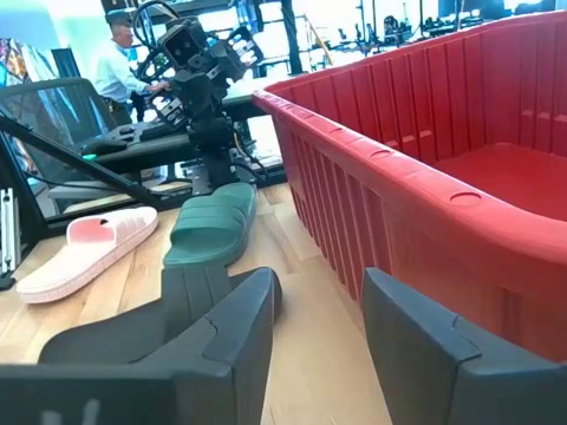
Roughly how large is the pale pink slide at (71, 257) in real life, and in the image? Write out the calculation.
Real span ≈ 21.8 cm
Edge pixels: (21, 296), (138, 208)
Span in pixels = √((138 - 21)² + (296 - 208)²) = 146 px
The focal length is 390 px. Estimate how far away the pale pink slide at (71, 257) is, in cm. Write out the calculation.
Distance = focal length × real span / span in pixels = 390 × 21.8 / 146 = 58.2 cm
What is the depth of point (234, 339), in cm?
6.5
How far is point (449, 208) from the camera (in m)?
0.14
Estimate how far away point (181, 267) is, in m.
0.48
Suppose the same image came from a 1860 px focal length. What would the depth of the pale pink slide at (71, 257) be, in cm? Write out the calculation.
Distance = focal length × real span / span in pixels = 1860 × 21.8 / 146 = 277.7 cm
